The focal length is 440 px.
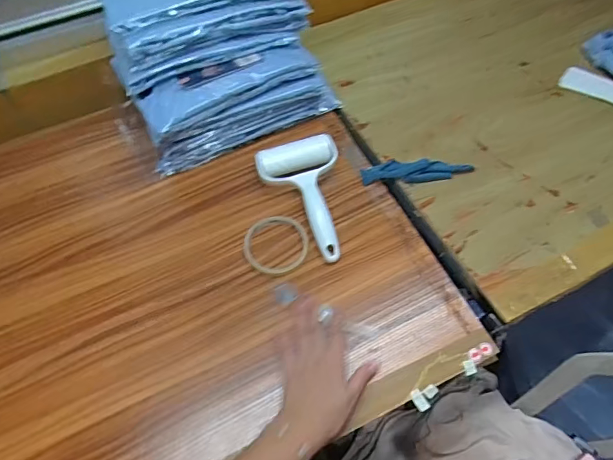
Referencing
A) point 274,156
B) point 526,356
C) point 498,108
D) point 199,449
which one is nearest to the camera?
point 199,449

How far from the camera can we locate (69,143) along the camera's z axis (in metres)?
0.74

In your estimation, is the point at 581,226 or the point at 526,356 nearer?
the point at 581,226

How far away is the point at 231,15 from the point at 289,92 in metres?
0.12

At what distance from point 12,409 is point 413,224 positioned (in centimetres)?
54.2

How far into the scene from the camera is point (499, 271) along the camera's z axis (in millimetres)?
555

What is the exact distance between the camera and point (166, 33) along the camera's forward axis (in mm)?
561

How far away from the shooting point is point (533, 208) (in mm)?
604

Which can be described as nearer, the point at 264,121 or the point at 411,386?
the point at 411,386

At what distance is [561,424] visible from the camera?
901 mm

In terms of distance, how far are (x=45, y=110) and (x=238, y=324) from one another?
0.53 meters

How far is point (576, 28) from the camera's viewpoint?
0.80 m

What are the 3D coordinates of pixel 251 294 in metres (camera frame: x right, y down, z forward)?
(-0.071, 0.083, 0.566)

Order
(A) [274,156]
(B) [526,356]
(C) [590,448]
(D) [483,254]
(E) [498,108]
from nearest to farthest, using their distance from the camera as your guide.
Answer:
(D) [483,254] → (A) [274,156] → (E) [498,108] → (C) [590,448] → (B) [526,356]

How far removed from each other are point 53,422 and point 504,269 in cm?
56.5

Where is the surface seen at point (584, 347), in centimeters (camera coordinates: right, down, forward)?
(64.6, 27.3, 101.8)

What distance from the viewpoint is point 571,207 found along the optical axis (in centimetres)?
60.6

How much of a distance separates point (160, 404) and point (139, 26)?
1.516 feet

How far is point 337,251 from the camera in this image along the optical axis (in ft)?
1.87

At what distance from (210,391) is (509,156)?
530mm

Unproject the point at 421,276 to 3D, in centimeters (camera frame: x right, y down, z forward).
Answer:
(14.9, 6.0, 56.6)

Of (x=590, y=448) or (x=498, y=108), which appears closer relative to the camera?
(x=498, y=108)

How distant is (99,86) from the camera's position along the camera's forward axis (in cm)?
81.2
